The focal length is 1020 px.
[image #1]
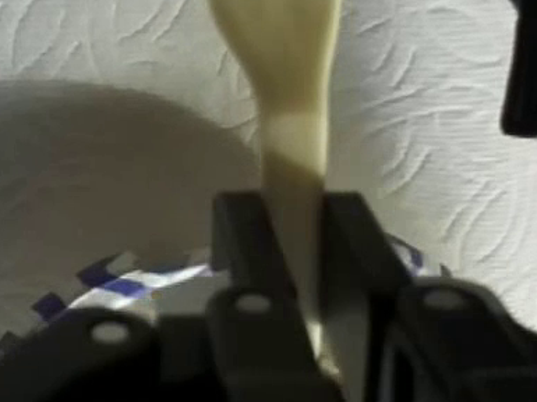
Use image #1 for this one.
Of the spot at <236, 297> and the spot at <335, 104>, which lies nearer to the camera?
the spot at <236, 297>
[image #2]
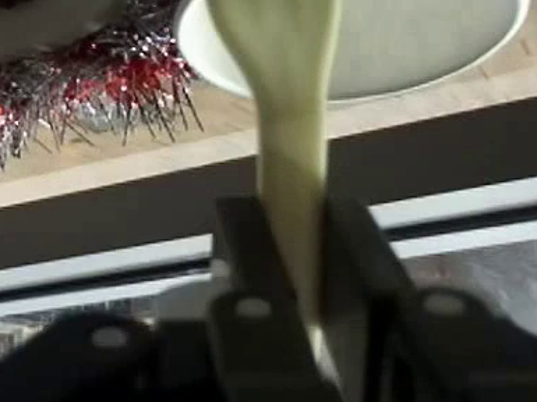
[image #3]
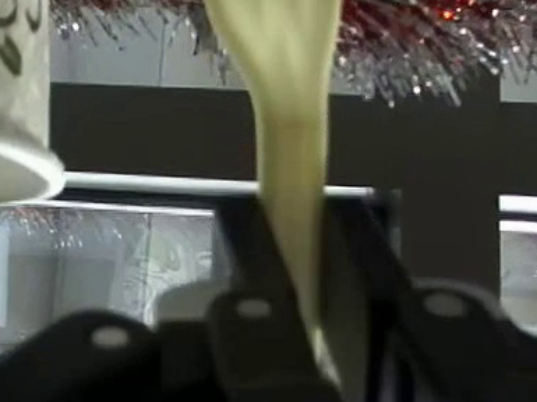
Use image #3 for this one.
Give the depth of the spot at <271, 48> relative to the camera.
0.168 metres
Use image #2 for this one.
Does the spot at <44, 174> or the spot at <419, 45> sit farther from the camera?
the spot at <44, 174>
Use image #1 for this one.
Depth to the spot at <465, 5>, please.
0.261 metres
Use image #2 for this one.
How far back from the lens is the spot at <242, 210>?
0.162 metres
